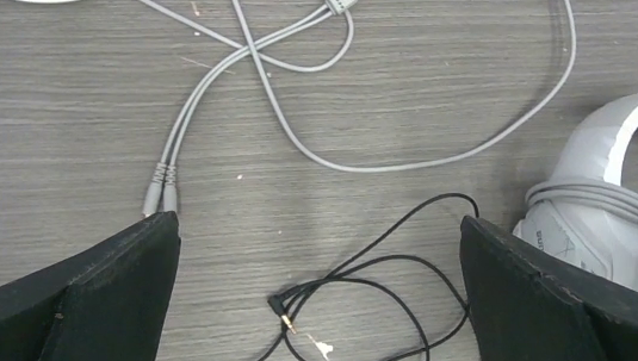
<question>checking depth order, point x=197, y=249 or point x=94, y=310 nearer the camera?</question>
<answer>Point x=94, y=310.</answer>
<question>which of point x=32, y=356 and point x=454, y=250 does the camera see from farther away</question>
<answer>Point x=454, y=250.</answer>
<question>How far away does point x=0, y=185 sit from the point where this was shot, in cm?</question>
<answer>Approximately 33 cm.</answer>
